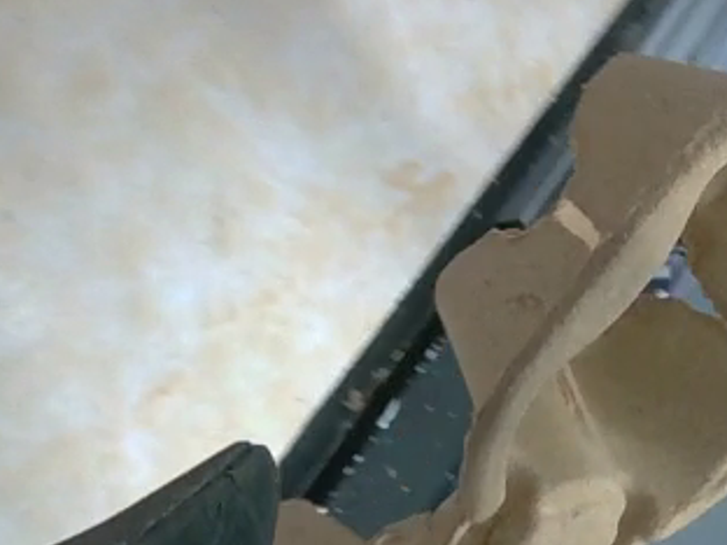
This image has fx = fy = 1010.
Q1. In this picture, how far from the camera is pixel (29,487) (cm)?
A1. 36 cm.

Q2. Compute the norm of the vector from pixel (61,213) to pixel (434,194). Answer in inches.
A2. 8 in.

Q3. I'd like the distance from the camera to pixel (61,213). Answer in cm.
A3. 37 cm.

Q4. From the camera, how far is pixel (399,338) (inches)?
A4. 20 in.

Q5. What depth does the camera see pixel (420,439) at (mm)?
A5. 504 mm.

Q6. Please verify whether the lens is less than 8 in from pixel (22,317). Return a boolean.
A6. False

